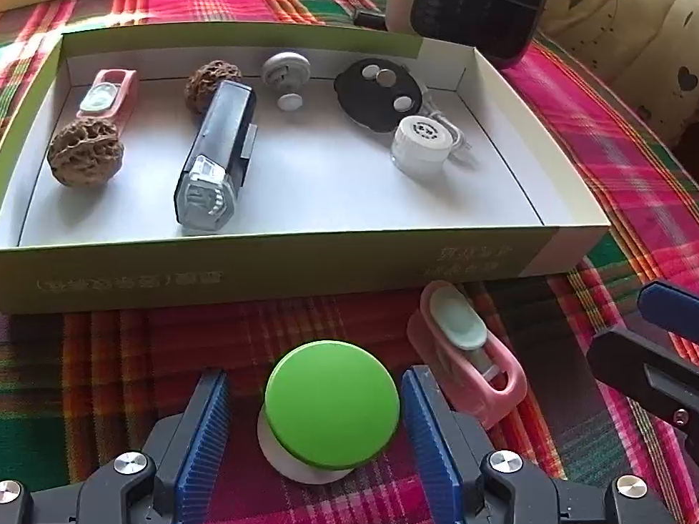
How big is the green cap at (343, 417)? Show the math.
Physical size ≈ 3.3 cm
Edge pixels: (285, 354), (377, 454)
Size in pixels = √((377 − 285)² + (454 − 354)²) = 136 px
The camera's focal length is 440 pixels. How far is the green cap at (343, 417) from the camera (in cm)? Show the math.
Depth = focal length × physical size ÷ size in pixels = 440 × 3.3 ÷ 136 = 10.7 cm
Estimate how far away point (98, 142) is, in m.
0.149
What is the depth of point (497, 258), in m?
0.158
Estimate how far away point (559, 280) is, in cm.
18.3
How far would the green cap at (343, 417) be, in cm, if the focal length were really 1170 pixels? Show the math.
Depth = focal length × physical size ÷ size in pixels = 1170 × 3.3 ÷ 136 = 28.4 cm
